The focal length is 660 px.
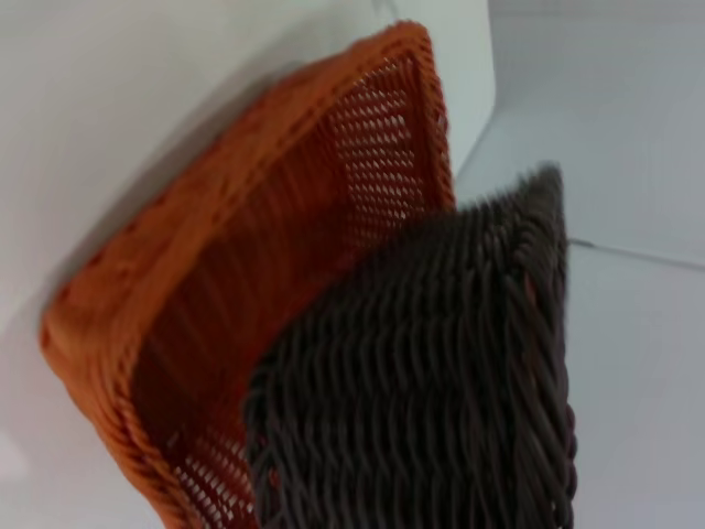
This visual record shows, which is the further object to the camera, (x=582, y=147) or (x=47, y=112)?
(x=582, y=147)

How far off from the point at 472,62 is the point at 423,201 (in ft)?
0.857

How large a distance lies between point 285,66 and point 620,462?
43.2cm

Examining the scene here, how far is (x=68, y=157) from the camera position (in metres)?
0.311

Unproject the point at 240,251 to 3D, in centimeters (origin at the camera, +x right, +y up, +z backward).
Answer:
(-7.6, 0.9, -42.2)

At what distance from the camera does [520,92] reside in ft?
2.755

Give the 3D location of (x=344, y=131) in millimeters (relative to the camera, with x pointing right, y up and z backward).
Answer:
(-11, 96, -475)

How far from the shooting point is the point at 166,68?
13.71 inches

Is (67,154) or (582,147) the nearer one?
(67,154)

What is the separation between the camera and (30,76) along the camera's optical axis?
0.287 meters

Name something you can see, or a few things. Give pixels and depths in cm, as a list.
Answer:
- orange basket (241,252): 42.2 cm

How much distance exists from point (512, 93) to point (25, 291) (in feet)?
2.218

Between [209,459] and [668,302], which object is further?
[668,302]

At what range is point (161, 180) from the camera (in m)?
0.362

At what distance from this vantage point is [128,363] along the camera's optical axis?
0.249m

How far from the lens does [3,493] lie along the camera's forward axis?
31.9 cm

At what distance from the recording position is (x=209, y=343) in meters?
0.417

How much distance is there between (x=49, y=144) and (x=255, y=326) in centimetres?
19.1
